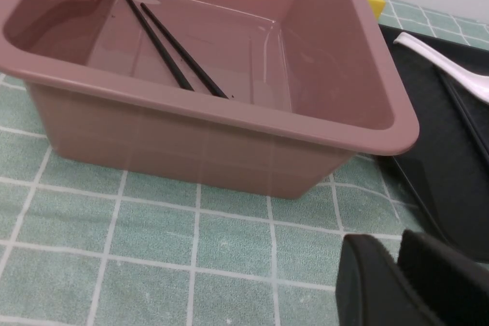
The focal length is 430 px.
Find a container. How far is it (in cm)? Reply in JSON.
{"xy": [197, 104], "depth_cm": 20.3}
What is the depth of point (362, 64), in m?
0.285
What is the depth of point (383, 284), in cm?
9.2
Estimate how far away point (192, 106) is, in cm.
20.2
